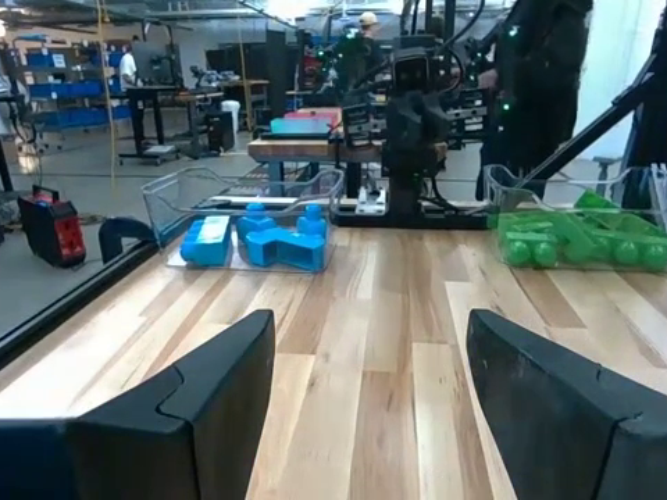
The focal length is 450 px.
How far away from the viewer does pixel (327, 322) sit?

Approximately 47.1 cm.

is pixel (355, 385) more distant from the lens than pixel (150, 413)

Yes.

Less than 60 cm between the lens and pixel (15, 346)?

Yes.

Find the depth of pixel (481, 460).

Approximately 29.9 cm.

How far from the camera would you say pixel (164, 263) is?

Approximately 62.6 cm.

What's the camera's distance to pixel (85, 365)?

Approximately 40.5 cm.

